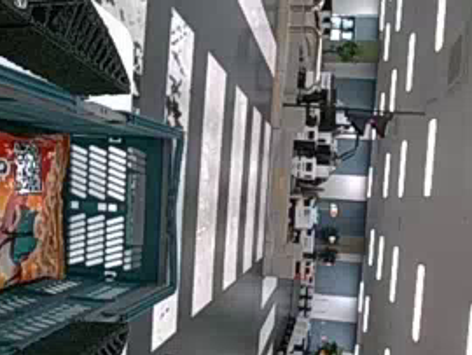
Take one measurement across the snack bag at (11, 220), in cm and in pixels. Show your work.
Actual size ≈ 14.4 cm
Edges: (9, 285), (14, 137)
Apparent size = √((14 − 9)² + (285 − 137)²) = 148 px
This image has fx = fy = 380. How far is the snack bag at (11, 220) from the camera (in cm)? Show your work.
Distance from the camera = focal length × actual size ÷ apparent size = 380 × 14.4 ÷ 148 = 37.0 cm
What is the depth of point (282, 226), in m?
7.650
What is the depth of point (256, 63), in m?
4.955
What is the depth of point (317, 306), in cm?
1561.2
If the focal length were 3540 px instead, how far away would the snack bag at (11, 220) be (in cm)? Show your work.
Distance from the camera = focal length × actual size ÷ apparent size = 3540 × 14.4 ÷ 148 = 344.4 cm
